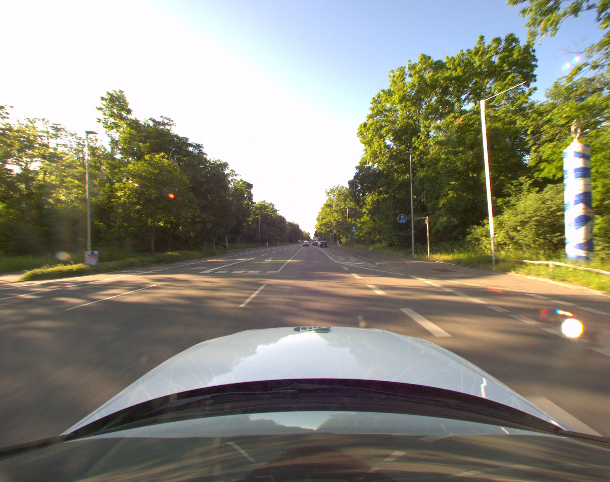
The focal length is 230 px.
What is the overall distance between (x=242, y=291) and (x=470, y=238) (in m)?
14.6

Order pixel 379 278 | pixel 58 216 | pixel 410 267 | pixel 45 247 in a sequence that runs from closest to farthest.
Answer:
pixel 379 278 < pixel 410 267 < pixel 45 247 < pixel 58 216

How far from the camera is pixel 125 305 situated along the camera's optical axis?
5.60 meters

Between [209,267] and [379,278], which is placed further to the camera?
[209,267]

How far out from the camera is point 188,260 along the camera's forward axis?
2149 centimetres

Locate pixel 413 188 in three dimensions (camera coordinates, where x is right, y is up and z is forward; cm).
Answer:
(953, 463, 2083)

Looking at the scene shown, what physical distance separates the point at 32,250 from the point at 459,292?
110ft

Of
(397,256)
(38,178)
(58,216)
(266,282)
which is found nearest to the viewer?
(266,282)

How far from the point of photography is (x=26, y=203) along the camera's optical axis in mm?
22479

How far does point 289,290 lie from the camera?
718cm

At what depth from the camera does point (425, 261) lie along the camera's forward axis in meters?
15.0

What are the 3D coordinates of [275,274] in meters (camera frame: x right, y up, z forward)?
(-1.58, -1.60, 10.75)

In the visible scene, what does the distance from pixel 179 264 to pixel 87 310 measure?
1335cm

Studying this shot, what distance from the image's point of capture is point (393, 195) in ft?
72.0

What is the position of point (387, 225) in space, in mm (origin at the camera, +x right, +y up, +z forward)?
(8422, 1559, 24745)

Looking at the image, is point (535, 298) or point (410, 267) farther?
point (410, 267)

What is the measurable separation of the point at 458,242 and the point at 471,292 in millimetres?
11185

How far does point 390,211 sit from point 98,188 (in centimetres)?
3780

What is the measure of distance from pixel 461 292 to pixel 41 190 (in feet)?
138

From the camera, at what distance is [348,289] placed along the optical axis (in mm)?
7228

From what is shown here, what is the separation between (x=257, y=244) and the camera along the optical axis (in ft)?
236

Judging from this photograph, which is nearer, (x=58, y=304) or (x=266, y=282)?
(x=58, y=304)

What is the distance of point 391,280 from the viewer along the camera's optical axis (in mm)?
8785
